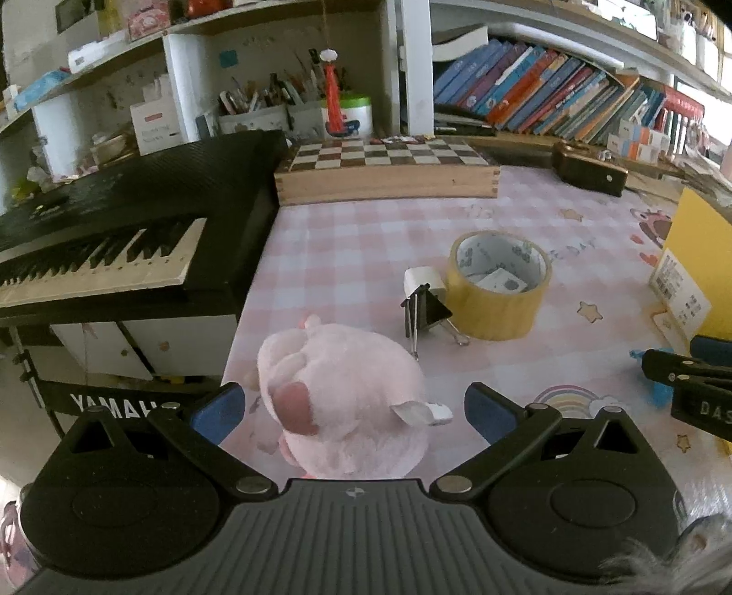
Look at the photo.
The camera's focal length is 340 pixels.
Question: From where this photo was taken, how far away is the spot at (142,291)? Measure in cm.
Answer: The depth is 30.7 cm.

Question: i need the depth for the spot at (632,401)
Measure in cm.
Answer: Close to 17.9 cm.

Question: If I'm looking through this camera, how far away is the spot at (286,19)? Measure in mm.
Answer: 564 mm, roughly.

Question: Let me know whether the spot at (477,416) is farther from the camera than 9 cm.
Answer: Yes

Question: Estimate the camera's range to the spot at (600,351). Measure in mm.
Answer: 217 mm or so.

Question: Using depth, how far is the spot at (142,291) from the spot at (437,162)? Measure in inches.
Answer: About 14.8 in.

